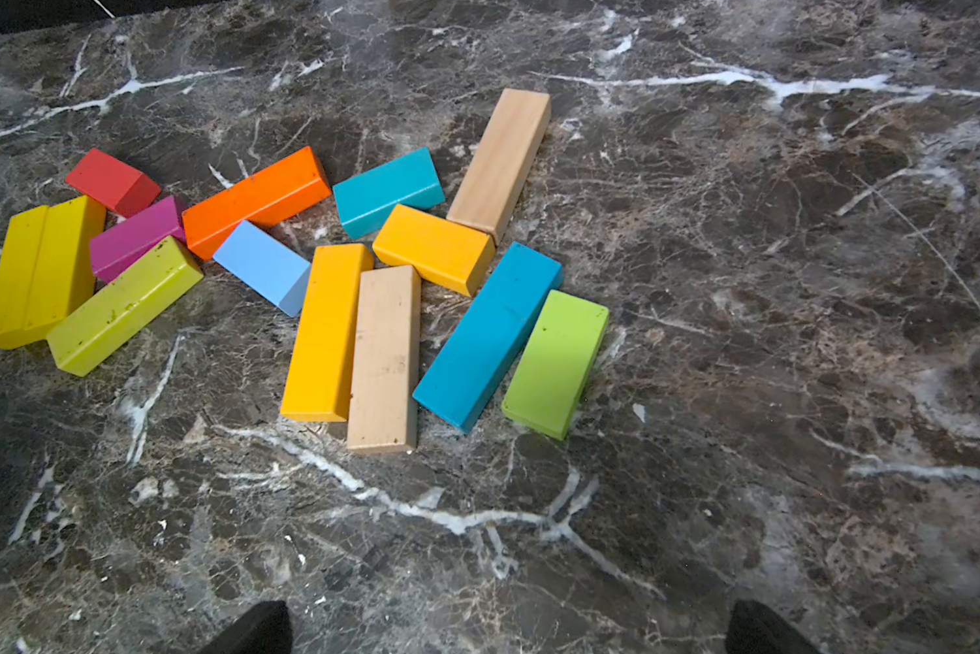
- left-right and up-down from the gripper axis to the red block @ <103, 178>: 27.7 centimeters left and 6.3 centimeters up
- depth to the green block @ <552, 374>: 19.9 centimeters
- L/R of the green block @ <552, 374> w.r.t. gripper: Right
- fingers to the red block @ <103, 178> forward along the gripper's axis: 25.9 centimeters
